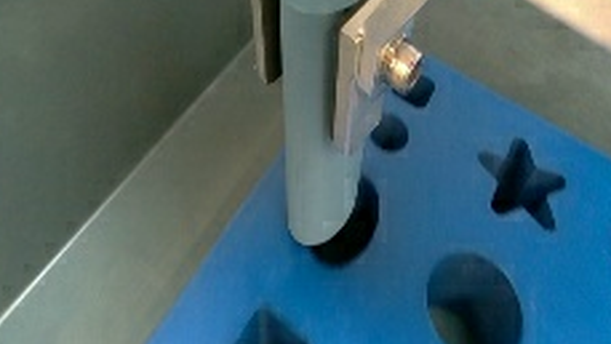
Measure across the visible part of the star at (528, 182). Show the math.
Real size ~ 4.0 cm
Edges: (483, 167), (556, 191)
Size in pixels = sqrt((556 - 483)**2 + (191 - 167)**2) = 77 px
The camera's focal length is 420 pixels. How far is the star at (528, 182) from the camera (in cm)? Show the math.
Distance = focal length * real size / size in pixels = 420 * 4.0 / 77 = 21.8 cm
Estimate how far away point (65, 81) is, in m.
0.228
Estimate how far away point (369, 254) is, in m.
0.196
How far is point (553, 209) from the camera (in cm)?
21.0
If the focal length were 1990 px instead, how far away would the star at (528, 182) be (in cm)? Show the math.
Distance = focal length * real size / size in pixels = 1990 * 4.0 / 77 = 103.4 cm
